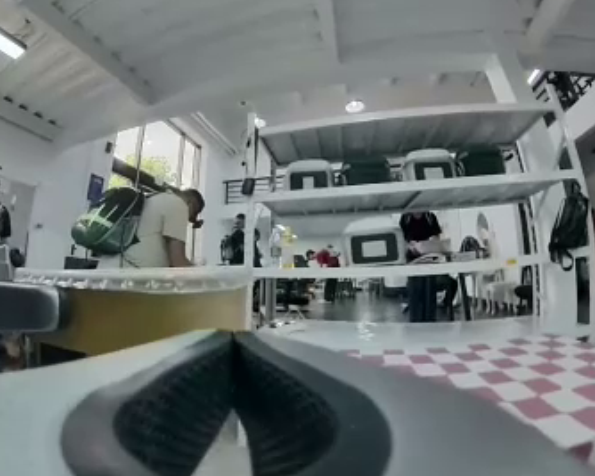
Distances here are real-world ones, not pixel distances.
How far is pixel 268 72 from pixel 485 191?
6.600ft

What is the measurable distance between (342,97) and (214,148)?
13.551 ft

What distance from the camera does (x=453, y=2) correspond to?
64.13 inches

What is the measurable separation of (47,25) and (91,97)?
1361 millimetres

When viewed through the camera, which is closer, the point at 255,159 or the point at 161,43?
the point at 255,159

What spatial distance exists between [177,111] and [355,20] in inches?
78.88

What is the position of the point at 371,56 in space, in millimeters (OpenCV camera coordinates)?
(726, -1567, 2087)

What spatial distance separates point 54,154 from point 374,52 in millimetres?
4512

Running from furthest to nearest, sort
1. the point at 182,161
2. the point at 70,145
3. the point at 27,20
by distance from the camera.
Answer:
1. the point at 182,161
2. the point at 70,145
3. the point at 27,20

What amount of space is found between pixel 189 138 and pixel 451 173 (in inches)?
279.54

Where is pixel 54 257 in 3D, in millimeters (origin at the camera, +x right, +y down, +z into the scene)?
(-3228, 390, 2735)

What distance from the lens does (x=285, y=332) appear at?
1.603 m

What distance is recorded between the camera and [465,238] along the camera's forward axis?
14.268 feet

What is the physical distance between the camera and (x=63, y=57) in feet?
5.331

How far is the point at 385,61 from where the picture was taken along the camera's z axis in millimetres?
2067

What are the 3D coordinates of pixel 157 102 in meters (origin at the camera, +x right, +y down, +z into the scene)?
(-1.492, -1.475, 2.421)

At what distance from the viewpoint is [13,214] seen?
82.38 inches

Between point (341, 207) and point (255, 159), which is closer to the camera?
point (255, 159)

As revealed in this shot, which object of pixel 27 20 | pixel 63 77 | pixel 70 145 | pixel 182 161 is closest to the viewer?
pixel 27 20

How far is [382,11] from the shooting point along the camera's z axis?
1.755 meters

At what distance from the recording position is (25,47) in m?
1.076

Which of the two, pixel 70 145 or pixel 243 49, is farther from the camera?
pixel 70 145

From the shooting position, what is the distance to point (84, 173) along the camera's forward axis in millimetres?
3512
